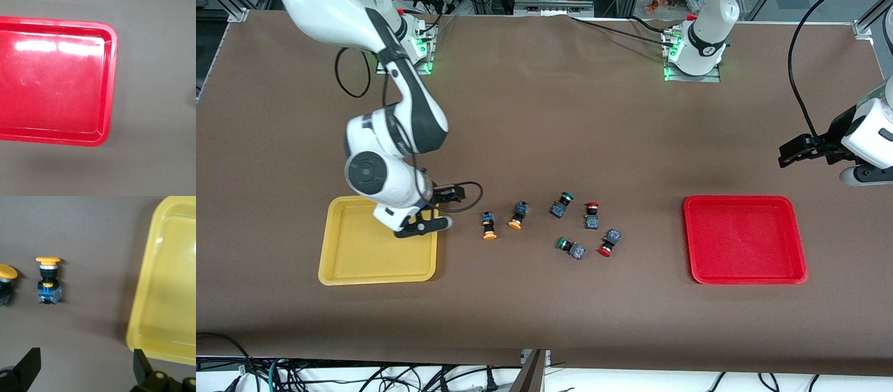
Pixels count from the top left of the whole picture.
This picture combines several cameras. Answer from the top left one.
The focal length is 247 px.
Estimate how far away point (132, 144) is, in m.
0.569
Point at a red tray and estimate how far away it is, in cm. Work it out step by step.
Pixel: (38, 137)
Endpoints: (31, 141), (40, 18)
Span in the image = sqrt((40 - 31)^2 + (141 - 18)^2) = 123 px
Physical span ≈ 26.0 cm
Depth = focal length * physical span / span in the image = 247 * 26.0 / 123 = 52.2 cm
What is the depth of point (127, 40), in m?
0.534
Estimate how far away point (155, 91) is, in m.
0.550
